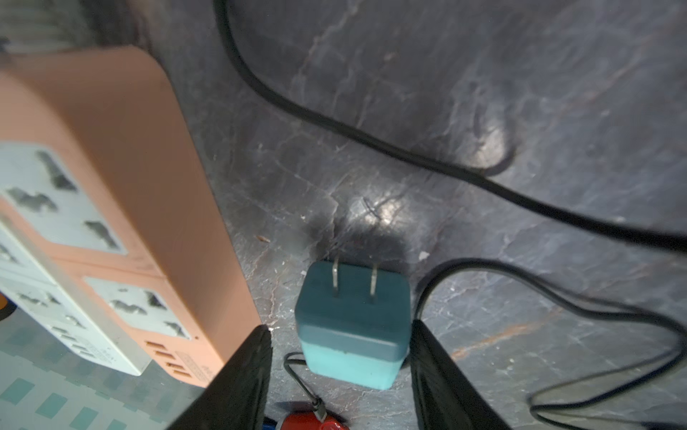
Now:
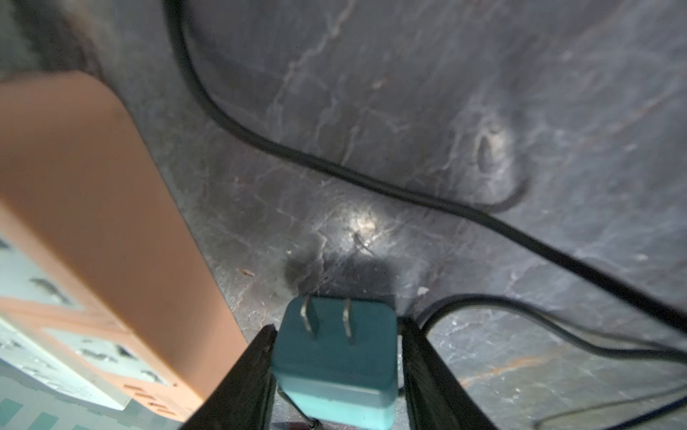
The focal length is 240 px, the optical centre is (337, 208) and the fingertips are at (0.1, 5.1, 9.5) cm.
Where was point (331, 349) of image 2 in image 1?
[351, 306]
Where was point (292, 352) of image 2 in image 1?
[315, 305]
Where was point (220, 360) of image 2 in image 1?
[236, 327]
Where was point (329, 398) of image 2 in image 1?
[344, 351]
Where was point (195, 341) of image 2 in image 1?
[216, 300]
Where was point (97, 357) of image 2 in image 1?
[128, 308]
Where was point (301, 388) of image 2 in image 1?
[319, 340]
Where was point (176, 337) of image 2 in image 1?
[201, 290]
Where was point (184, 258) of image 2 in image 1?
[209, 221]
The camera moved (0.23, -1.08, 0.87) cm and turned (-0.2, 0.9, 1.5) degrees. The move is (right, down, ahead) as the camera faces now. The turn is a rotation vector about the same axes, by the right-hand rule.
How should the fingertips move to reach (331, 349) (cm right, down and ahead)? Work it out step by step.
In image 1: (351, 306)
Lens distortion: small
With the camera's turn undone = (351, 306) rotated by (0.2, -0.9, -1.5) degrees = (350, 305)
Shift in y = 305 - 349 = -44 px
Pixels from centre = 305 - 208 = 97 px
Depth = (focal length × move down - pixels from centre × move ahead) / shift = (240 × (-1.08) - 97 × 0.87) / (-44) = (-259.2 - 84.39) / (-44) = -343.59 / (-44) = 7.8 cm
Right of the camera ≈ -0.2 cm
Down from the camera ≈ 4.3 cm
From the fingertips = (right, down, depth) - fingertips = (-0.2, 4.3, 7.8) - (0.1, 5.1, 9.5) = (-0.3, -0.8, -1.7) cm
Is that point where the fingertips would close? maybe
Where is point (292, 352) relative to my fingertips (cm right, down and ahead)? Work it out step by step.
In image 1: (315, 305)
Lens distortion: small
With the camera's turn undone = (315, 305) rotated by (0.2, -0.9, -1.5) degrees = (314, 305)
Shift in y = 305 - 352 = -47 px
Pixels from centre = 305 - 208 = 97 px
Depth = (focal length × move down - pixels from centre × move ahead) / shift = (240 × (-1.08) - 97 × 0.87) / (-47) = (-259.2 - 84.39) / (-47) = -343.59 / (-47) = 7.3 cm
Right of the camera ≈ -1.4 cm
Down from the camera ≈ 4.1 cm
From the fingertips = (right, down, depth) - fingertips = (-1.4, 4.1, 7.3) - (0.1, 5.1, 9.5) = (-1.5, -1.0, -2.2) cm
Is that point where the fingertips would close? no
